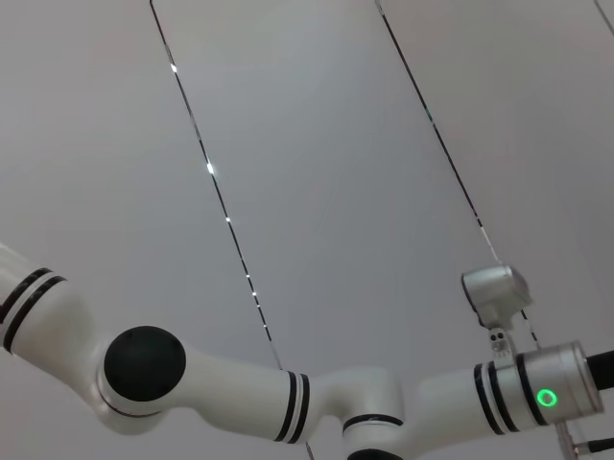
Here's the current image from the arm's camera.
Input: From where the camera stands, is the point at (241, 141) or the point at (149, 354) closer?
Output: The point at (149, 354).
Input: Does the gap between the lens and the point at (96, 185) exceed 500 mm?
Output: Yes.
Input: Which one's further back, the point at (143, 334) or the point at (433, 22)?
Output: The point at (433, 22).
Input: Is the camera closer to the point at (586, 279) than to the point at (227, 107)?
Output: Yes.
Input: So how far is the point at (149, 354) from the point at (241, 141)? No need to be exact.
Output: 530 mm.
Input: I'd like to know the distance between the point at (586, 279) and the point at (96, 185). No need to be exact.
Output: 748 mm.
